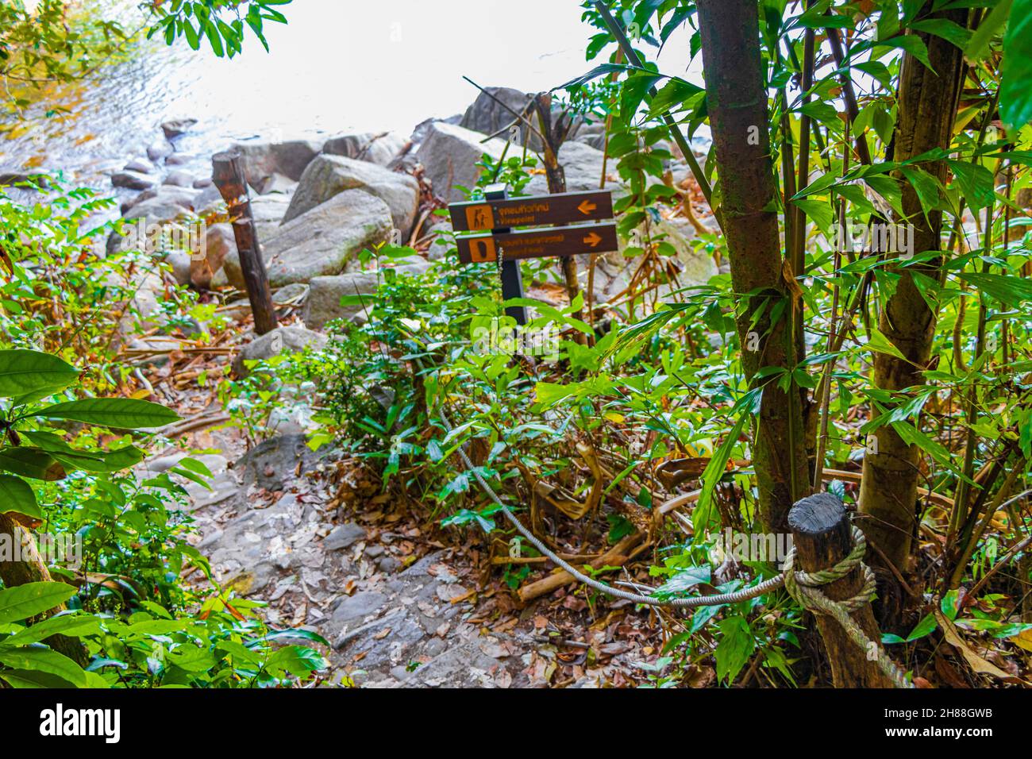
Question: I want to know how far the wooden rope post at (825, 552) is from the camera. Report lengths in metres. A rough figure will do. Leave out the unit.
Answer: 1.60

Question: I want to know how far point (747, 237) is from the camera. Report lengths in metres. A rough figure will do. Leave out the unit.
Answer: 1.68

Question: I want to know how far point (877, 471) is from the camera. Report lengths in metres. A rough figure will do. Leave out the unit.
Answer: 1.95

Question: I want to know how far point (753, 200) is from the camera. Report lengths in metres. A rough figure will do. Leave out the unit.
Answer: 1.66

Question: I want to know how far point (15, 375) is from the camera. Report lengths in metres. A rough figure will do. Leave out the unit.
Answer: 1.25

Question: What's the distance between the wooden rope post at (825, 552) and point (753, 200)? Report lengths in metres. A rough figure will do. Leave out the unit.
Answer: 0.75

